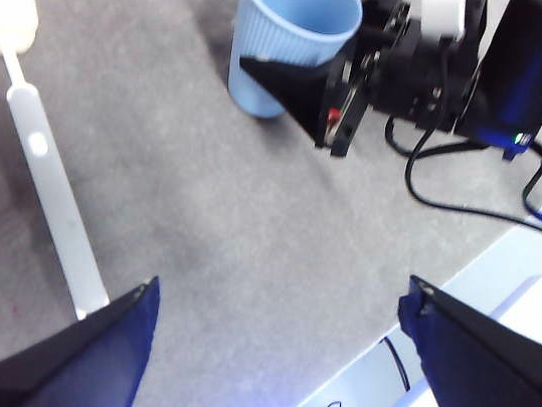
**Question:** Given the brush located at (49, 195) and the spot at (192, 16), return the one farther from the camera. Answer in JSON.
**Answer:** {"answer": "spot at (192, 16)"}

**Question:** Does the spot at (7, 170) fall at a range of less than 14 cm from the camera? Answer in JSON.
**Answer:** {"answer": false}

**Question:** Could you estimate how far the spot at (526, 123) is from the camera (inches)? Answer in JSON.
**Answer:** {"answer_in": 10.4}

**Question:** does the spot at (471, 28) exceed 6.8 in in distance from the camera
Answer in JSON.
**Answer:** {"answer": true}

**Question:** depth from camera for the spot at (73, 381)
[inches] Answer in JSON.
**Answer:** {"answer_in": 2.9}

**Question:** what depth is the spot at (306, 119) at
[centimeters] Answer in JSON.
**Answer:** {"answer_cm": 33.0}

